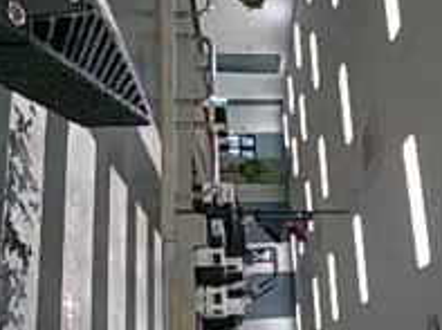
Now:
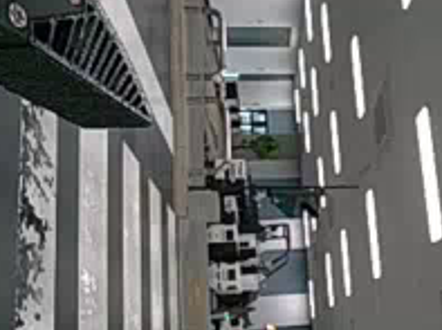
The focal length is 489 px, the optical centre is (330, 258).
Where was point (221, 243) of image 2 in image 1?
[207, 267]
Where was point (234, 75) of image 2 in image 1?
[223, 100]
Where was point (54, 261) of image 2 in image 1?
[37, 287]
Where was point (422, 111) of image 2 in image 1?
[410, 138]
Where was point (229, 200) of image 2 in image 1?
[217, 224]
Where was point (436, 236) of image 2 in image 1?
[423, 263]
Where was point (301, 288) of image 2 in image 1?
[288, 312]
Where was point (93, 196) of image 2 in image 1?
[78, 220]
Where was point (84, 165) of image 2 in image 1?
[70, 189]
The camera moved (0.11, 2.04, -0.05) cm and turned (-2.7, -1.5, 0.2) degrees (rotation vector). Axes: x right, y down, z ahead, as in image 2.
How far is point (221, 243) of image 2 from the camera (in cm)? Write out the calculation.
In image 1: (207, 267)
Lens distortion: small
Corrected for the turn = (207, 267) rotated by (2.7, 1.5, -0.2) degrees = (220, 244)
Disparity in x = 220 - 221 = -1 px, too small to triangulate
Estimated depth: about 917.5 cm
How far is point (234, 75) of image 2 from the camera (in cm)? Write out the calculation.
In image 1: (223, 100)
Lens distortion: small
Corrected for the turn = (223, 100) rotated by (2.7, 1.5, -0.2) degrees = (234, 75)
Disparity in x = 234 - 234 = 0 px, too small to triangulate
Estimated depth: about 1235.1 cm
